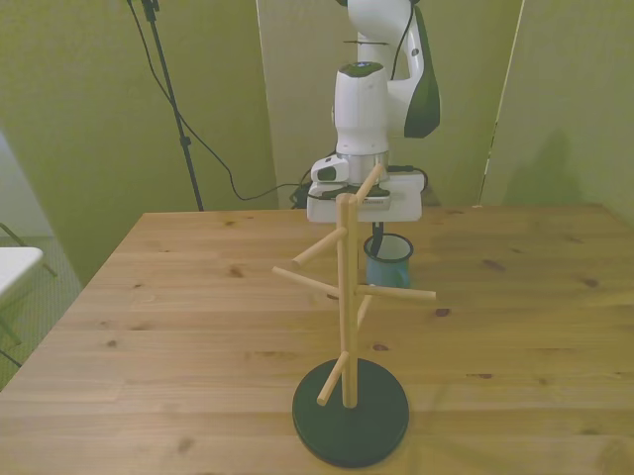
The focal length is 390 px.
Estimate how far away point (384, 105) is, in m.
0.589
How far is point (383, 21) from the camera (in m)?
0.710
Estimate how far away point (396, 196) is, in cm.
65.8
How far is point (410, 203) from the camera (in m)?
0.658
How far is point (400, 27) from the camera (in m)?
0.699
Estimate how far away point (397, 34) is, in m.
0.715
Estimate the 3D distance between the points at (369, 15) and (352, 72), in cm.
22.5
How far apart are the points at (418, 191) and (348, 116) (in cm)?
17.3
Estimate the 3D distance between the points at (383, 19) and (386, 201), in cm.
34.0
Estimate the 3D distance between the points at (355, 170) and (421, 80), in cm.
19.4
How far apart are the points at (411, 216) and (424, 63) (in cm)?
26.3
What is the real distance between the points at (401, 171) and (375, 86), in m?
0.150
